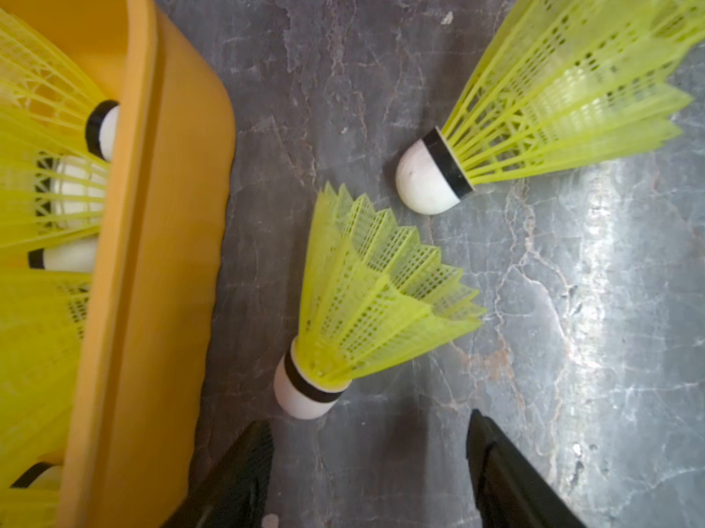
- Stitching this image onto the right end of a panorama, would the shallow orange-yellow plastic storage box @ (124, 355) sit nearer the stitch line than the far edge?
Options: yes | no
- yes
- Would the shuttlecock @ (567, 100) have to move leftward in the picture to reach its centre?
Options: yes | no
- yes
